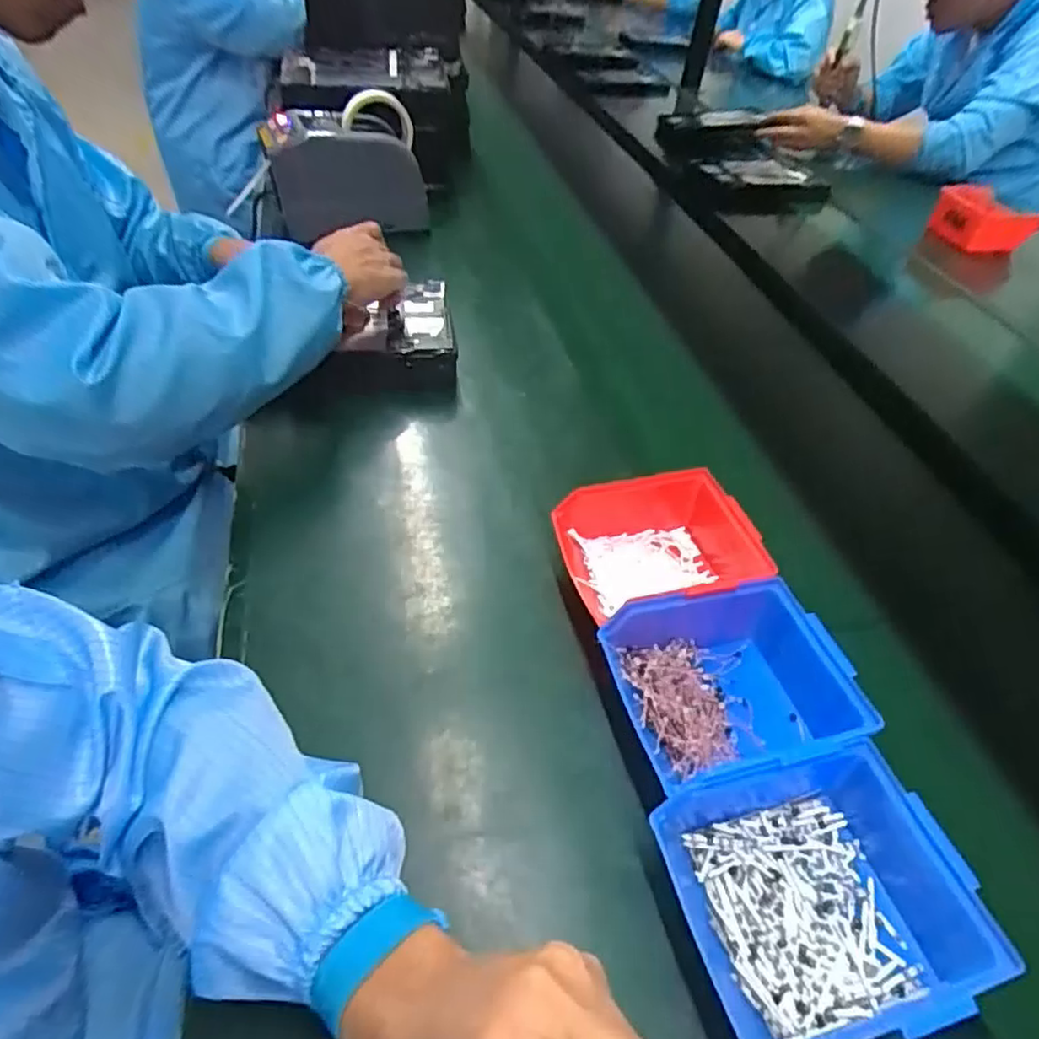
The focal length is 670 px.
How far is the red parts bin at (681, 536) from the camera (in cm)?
52.8
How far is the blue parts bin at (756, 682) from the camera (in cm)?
44.0
